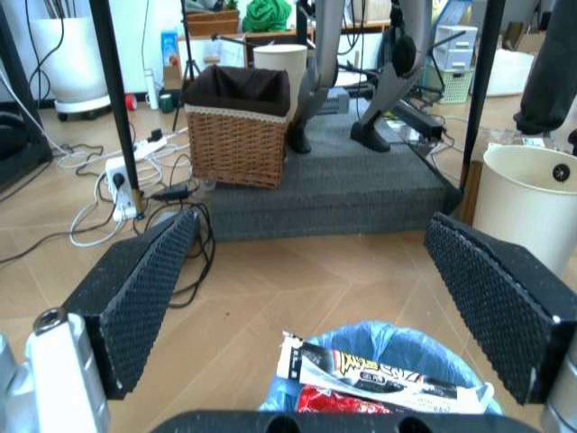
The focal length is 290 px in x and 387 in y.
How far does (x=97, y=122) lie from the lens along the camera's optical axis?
6.715 feet

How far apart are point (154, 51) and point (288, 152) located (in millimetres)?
1756

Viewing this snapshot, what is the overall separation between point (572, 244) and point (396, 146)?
639 mm

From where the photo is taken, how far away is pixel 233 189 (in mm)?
940

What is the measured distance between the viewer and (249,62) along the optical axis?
2.051m

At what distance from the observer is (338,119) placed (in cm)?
147.4

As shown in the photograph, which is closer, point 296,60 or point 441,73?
point 296,60

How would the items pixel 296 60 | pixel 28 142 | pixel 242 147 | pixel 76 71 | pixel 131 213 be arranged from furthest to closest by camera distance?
pixel 76 71, pixel 28 142, pixel 296 60, pixel 131 213, pixel 242 147

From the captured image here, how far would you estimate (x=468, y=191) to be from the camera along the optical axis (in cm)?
90.3

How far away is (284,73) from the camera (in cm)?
112.3

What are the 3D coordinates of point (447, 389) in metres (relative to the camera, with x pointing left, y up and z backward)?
(-0.153, -0.121, -0.274)

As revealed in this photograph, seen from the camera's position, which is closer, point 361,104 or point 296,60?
point 296,60

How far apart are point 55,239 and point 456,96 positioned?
2351mm

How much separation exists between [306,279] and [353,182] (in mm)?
310

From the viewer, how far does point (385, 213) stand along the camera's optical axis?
37.04 inches

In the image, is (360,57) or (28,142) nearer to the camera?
(28,142)

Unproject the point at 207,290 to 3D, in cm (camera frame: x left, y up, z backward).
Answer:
(21.1, -14.7, -78.9)

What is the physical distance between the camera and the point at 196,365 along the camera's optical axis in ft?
2.061

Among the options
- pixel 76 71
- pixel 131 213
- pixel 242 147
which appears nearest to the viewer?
pixel 242 147

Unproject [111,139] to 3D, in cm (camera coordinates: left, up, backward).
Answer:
(106.8, 36.4, -177.5)

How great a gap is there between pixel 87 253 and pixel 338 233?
813 mm

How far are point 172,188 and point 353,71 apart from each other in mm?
1404

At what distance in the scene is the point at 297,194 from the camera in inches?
36.17
